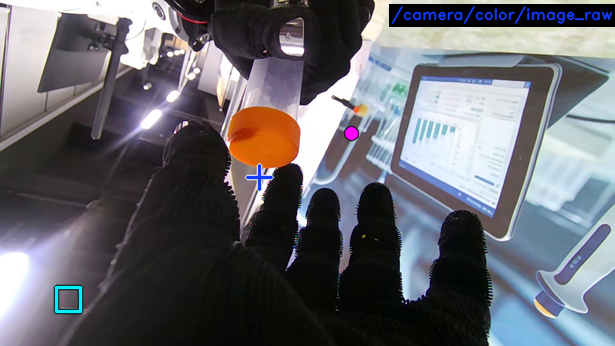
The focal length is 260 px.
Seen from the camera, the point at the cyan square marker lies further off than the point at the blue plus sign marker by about 0.8 m.
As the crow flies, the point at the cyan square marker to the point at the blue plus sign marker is 2.3 m.
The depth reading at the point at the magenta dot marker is 1.1 m.
